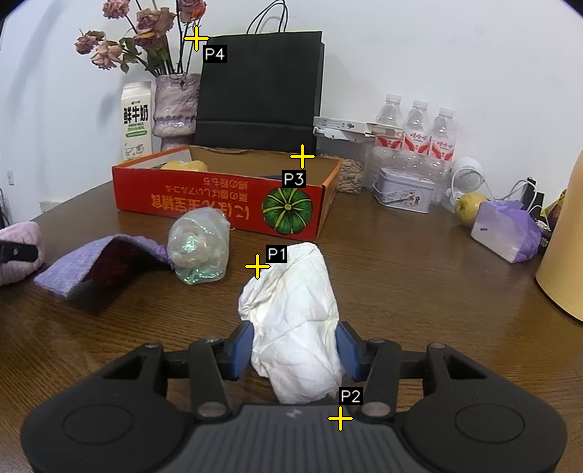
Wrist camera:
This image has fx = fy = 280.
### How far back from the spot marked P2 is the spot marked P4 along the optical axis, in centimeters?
My estimate is 51.0 centimeters.

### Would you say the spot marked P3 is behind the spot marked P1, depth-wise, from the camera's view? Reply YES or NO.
YES

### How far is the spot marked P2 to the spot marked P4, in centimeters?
The distance is about 80.0 centimeters.

